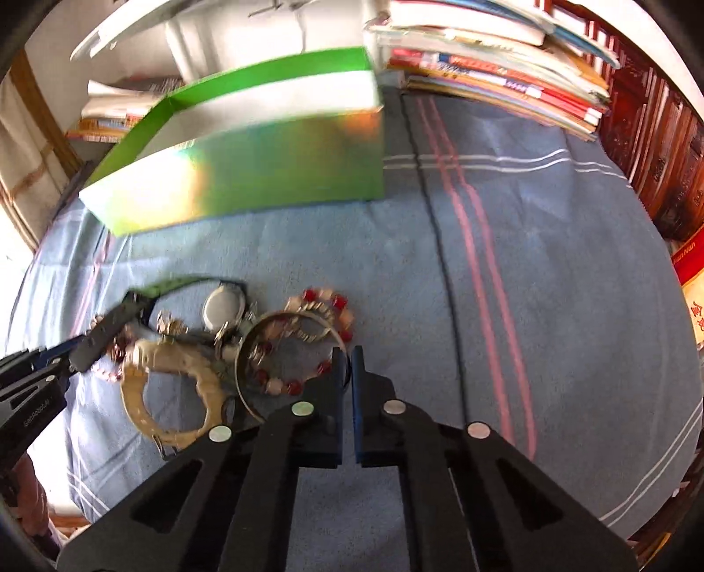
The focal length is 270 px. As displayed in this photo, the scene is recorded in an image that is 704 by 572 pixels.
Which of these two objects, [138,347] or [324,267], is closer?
[138,347]

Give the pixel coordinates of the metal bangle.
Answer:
(282, 352)

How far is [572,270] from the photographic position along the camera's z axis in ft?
0.478

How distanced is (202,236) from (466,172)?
224 millimetres

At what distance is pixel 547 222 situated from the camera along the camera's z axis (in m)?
0.164

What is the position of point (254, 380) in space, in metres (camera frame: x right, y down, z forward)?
(-0.048, 0.049, 0.129)

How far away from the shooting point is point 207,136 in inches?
5.17

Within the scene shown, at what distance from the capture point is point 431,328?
5.54 inches

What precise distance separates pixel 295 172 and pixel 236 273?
0.077 m

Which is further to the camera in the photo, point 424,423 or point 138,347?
point 138,347

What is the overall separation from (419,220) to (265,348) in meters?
0.128

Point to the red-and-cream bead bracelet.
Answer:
(326,304)

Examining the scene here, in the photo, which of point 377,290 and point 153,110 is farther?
point 153,110

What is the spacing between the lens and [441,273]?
0.156 metres

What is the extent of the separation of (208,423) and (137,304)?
6.4 cm

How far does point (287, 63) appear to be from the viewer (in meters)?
0.233

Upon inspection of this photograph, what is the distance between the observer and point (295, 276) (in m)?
0.165

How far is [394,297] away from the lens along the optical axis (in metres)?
0.152

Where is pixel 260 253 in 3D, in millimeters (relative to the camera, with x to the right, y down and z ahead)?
(-59, -22, 177)
